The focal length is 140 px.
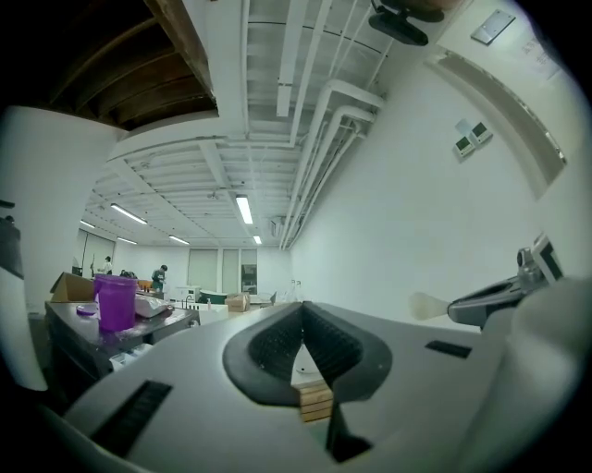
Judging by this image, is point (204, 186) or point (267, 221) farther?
point (267, 221)

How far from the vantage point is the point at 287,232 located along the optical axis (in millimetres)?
3902

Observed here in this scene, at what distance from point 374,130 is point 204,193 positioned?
2793 millimetres

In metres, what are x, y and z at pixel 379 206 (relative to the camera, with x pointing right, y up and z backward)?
(0.642, 0.230, -1.023)

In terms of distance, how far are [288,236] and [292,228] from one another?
493 mm

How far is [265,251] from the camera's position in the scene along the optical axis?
4.688 m

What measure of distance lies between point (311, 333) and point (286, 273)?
4.845 metres

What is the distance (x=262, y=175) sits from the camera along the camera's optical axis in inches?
82.75

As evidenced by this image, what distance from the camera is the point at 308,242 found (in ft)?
10.113

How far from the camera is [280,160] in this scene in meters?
1.844

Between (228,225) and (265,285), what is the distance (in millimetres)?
2287

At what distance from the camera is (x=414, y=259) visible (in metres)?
0.711

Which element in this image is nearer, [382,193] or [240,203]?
[382,193]

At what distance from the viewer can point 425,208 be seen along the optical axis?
63.6 centimetres

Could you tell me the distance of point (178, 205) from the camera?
8.546ft

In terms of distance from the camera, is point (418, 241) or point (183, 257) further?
point (183, 257)

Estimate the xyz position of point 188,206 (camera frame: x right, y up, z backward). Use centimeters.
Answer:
(-259.3, 66.6, -271.4)

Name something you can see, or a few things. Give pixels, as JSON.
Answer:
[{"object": "scoop", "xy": [427, 306]}, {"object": "purple cup", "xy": [116, 302]}]
